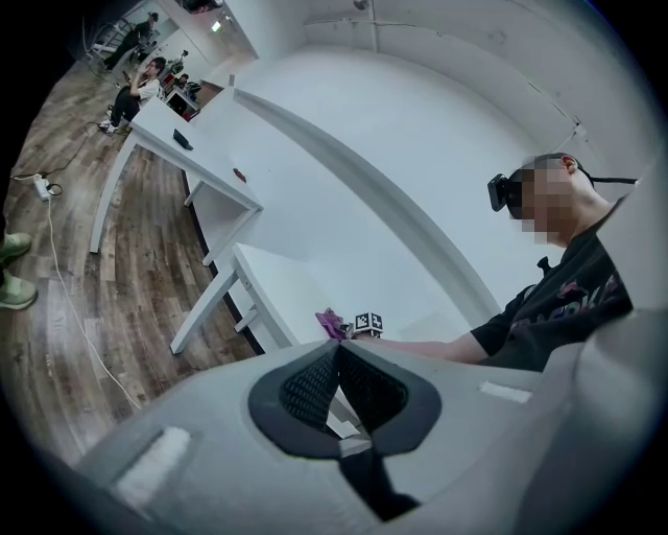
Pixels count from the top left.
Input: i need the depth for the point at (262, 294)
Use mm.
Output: I'd estimate 417 millimetres.
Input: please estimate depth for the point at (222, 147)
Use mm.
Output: The camera is 1364 millimetres from the point at (222, 147).
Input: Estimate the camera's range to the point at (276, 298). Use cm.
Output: Its depth is about 44.1 centimetres.
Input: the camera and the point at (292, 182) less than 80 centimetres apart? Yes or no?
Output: No.
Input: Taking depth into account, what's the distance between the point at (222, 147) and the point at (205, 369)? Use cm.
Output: They're about 216.7 centimetres apart.
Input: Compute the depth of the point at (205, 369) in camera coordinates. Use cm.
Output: 62.6 centimetres or so.
